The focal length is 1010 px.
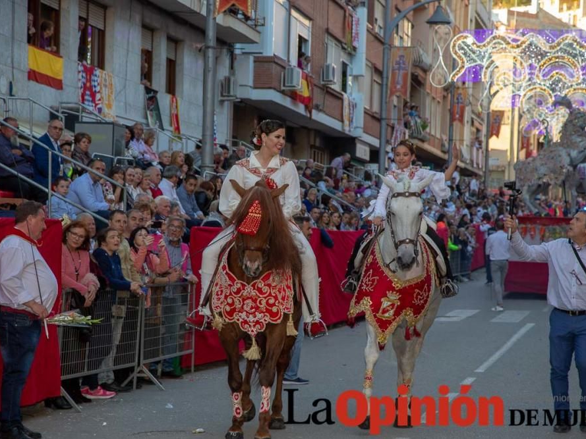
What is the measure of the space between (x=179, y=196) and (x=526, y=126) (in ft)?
79.7

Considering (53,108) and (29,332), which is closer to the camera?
(29,332)

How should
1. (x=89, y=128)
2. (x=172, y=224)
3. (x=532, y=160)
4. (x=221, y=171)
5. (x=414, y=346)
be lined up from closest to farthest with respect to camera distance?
(x=414, y=346), (x=172, y=224), (x=89, y=128), (x=221, y=171), (x=532, y=160)

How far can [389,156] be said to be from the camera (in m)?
39.1

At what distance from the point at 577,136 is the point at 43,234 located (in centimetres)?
1927

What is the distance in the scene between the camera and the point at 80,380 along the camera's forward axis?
1045 cm

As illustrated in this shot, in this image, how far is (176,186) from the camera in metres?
16.8

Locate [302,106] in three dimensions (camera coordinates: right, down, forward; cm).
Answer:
(28, -343, 3076)

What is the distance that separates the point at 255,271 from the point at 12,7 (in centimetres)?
1165

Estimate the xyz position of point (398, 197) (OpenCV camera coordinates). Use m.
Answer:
(0.94, -0.19, 8.99)

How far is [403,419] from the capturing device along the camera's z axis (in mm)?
9090

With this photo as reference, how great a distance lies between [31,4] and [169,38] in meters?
6.46

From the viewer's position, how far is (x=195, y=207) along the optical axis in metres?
16.5

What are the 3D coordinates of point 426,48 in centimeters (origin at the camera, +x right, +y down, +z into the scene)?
(684, -876, 5158)

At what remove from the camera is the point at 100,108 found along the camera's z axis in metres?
20.7

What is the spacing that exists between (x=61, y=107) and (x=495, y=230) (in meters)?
11.3

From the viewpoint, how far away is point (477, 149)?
68853 mm

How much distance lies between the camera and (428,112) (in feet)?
177

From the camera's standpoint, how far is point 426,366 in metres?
12.9

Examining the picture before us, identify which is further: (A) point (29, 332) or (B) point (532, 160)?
(B) point (532, 160)

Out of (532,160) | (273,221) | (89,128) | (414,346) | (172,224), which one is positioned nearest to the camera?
(273,221)

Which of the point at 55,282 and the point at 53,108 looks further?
the point at 53,108

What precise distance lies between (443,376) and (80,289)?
4708mm
